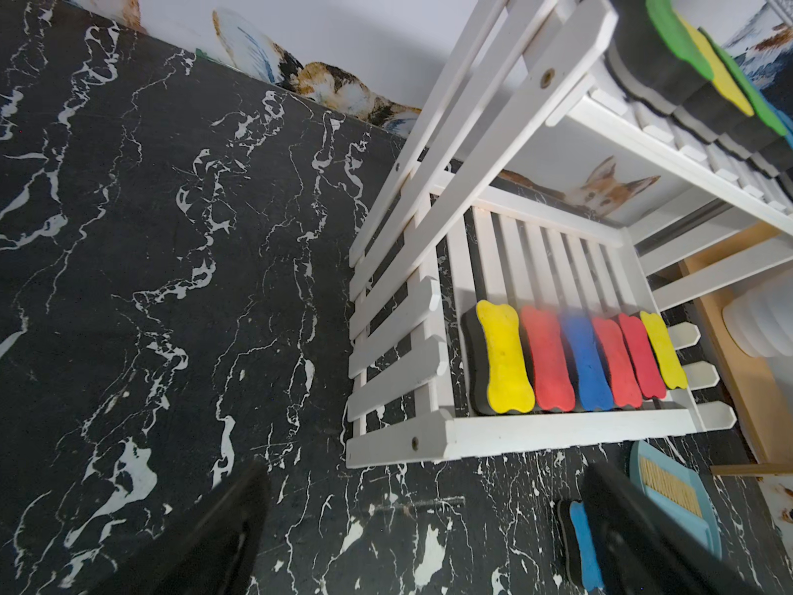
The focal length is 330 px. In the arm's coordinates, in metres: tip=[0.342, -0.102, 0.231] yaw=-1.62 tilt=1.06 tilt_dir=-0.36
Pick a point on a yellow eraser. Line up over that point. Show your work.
Yellow eraser: at (671, 370)
Where the gripper would land: (296, 487)
Error right in the picture ≈ 0.281 m
Error up in the picture ≈ 0.084 m
Picture right, in the arm's axes = (cos(yaw), sin(yaw)) = (cos(-1.62), sin(-1.62)) = (-0.049, -0.999)
Picture up, in the arm's axes = (-sin(yaw), cos(yaw)) = (0.999, -0.049)
Move = error right · picture right + error up · picture up = 0.281 · (-0.049, -0.999) + 0.084 · (0.999, -0.049) = (0.070, -0.285) m
Target = tip + move = (0.342, -0.102) + (0.070, -0.285) = (0.412, -0.387) m
Length of the move = √(0.070² + (-0.285)²) = 0.293 m
Lined up before the move (within 0.02 m)? 0.293 ≥ 0.02, so no
